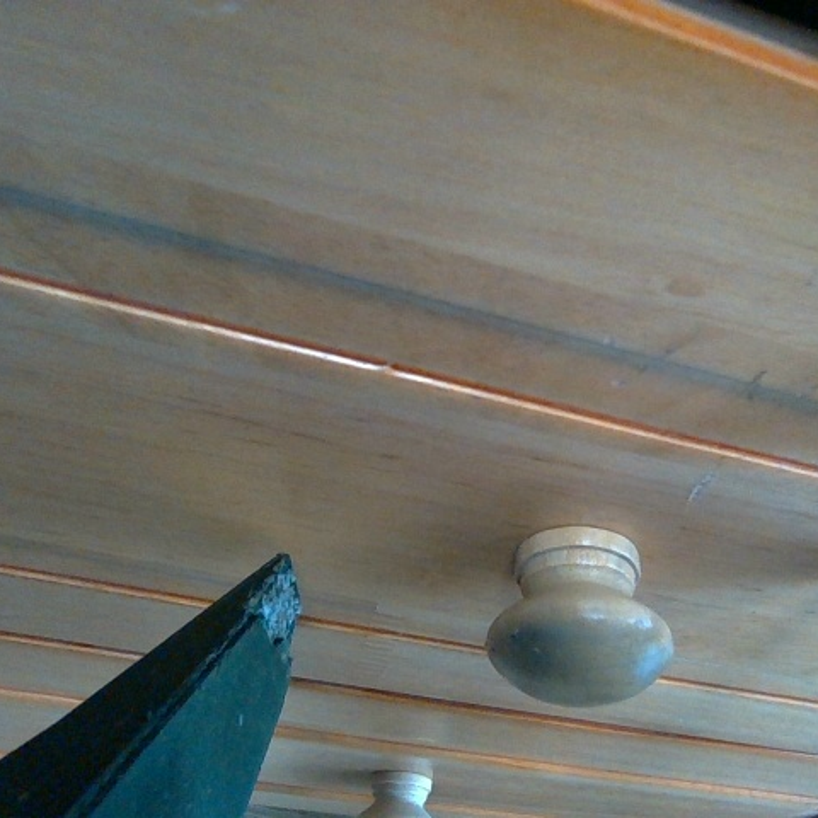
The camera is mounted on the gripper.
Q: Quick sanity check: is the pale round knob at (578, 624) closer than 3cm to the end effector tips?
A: yes
